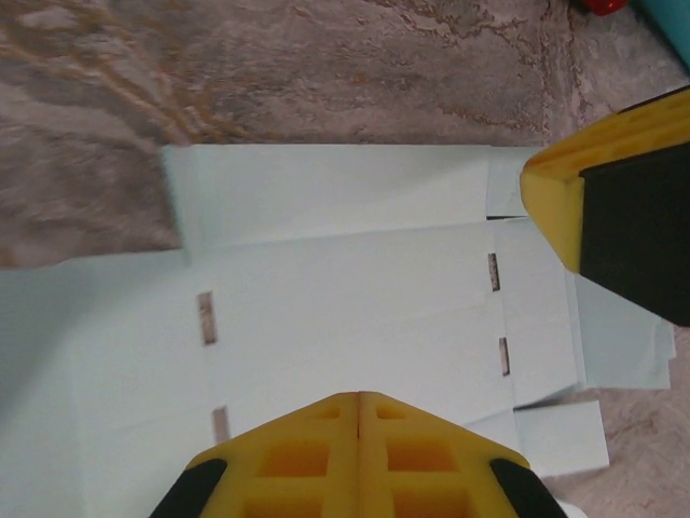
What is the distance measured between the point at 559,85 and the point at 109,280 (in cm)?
26.4

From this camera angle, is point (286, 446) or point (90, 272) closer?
point (286, 446)

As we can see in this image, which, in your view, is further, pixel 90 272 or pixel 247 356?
pixel 247 356

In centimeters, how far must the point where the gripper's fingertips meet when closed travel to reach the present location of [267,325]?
8.9

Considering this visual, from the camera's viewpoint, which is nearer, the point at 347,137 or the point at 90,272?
the point at 90,272

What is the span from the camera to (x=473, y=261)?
220mm

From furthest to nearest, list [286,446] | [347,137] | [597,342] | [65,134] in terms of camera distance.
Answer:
[597,342] → [347,137] → [65,134] → [286,446]

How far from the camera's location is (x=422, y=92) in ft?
0.70

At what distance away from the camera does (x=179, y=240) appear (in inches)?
6.42

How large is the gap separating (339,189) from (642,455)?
25.6 cm

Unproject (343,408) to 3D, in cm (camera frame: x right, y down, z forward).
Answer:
(-0.1, 2.9, 8.1)

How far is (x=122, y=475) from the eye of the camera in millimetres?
150

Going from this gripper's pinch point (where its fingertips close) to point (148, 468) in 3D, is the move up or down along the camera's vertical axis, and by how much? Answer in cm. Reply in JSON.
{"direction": "down", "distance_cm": 4.2}

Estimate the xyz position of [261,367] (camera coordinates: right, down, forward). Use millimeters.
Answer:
(-36, 44, 172)

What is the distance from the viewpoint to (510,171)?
0.771 feet

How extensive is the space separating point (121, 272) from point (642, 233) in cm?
17.1

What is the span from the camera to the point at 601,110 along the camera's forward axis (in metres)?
0.27

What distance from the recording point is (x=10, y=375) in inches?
5.46

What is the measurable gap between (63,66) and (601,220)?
0.19 m

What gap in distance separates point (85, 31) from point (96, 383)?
0.421 ft

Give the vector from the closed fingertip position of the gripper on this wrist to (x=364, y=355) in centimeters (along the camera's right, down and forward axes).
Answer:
(0.5, 0.8, 9.9)

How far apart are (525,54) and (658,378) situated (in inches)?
8.78

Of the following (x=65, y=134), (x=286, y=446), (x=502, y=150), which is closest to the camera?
(x=286, y=446)

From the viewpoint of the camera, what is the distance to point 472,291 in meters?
0.22

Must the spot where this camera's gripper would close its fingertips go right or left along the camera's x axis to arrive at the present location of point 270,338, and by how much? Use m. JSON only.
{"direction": "left", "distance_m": 0.034}

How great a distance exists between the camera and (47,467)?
0.14 m

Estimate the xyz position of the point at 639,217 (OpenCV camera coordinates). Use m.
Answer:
(0.082, -0.012, 0.118)
